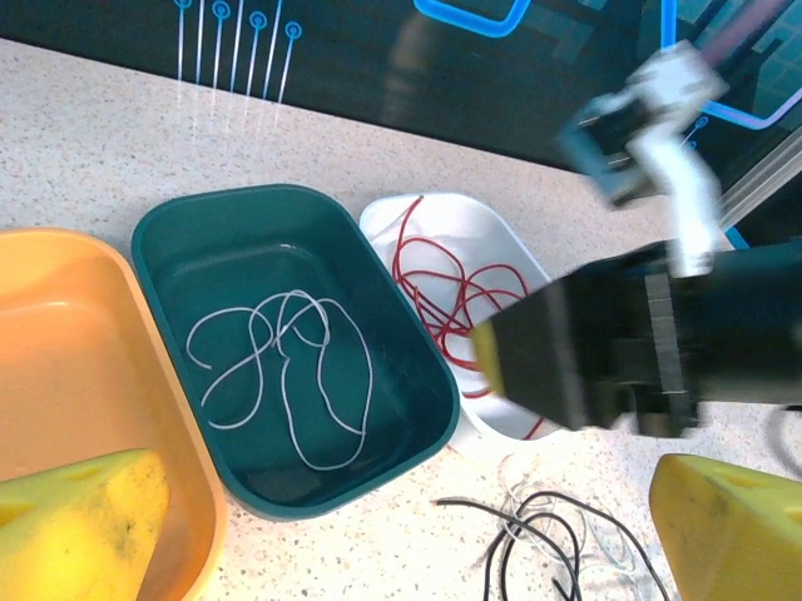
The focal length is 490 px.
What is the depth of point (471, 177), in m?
0.630
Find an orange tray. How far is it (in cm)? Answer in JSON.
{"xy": [90, 388], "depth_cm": 31.3}
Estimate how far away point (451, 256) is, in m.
0.509
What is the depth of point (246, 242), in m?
0.413
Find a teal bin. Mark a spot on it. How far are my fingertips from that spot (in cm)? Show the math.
Where the fingertips would meet: pixel (407, 478), depth ≈ 9.3 cm
Teal bin: pixel (218, 251), depth ≈ 40.2 cm
Ahead = object depth - fingertip depth = 40.2 - 9.3 = 30.9 cm
Right of the fingertips ≈ -15.2 cm
Down from the fingertips ≈ -7.5 cm
Total distance = √(ahead² + right² + down²) = √(30.9² + (-15.2)² + (-7.5)²) = 35.2 cm
